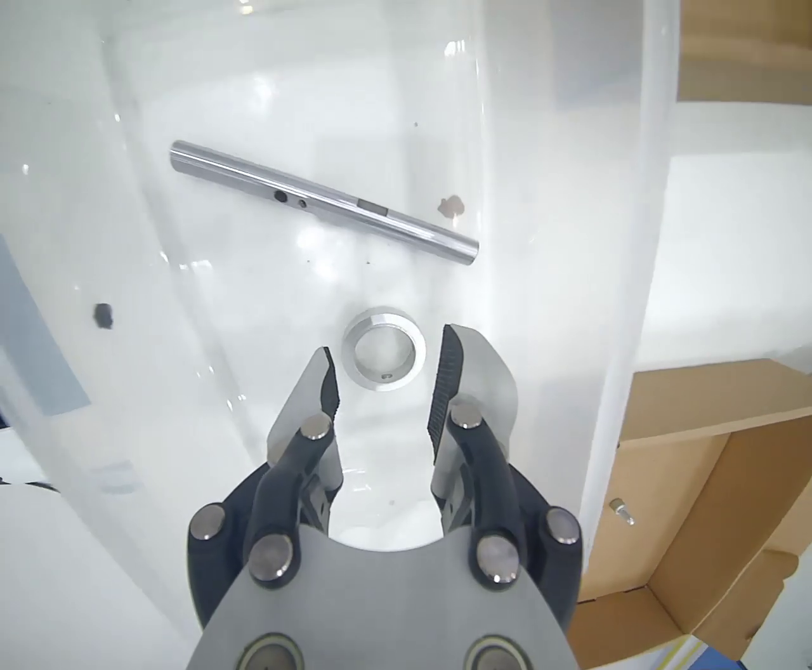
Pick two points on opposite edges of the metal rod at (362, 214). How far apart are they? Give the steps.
Real span ~ 16.1 cm
Edges: (170, 152), (477, 251)
Apparent span = sqrt((477 - 170)**2 + (251 - 152)**2) = 323 px
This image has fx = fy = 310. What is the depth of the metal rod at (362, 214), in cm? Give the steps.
Depth = focal length * real span / apparent span = 310 * 16.1 / 323 = 15.5 cm
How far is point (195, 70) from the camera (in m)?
0.132
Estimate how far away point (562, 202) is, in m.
0.177
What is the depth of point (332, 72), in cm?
14.0
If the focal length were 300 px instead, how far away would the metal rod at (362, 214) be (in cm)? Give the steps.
Depth = focal length * real span / apparent span = 300 * 16.1 / 323 = 15.0 cm
